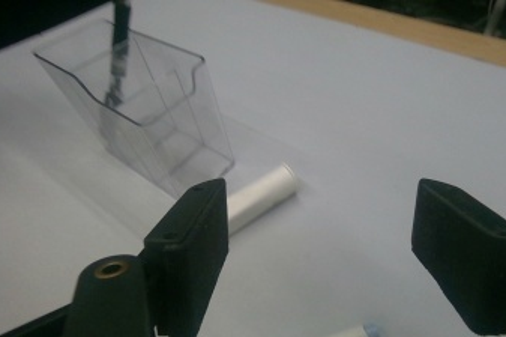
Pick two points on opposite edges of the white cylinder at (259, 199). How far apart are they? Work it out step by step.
Real span ≈ 2.3 cm
Opposite edges: (250, 185), (266, 210)
Span in pixels = √((266 − 250)² + (210 − 185)²) = 30 px
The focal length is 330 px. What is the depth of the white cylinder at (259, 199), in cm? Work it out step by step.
Depth = focal length × real span / span in pixels = 330 × 2.3 / 30 = 25.3 cm
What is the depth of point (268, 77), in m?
0.38
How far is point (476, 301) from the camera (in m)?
0.07
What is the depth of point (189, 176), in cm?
25.7
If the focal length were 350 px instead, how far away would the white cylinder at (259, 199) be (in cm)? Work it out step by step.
Depth = focal length × real span / span in pixels = 350 × 2.3 / 30 = 26.8 cm
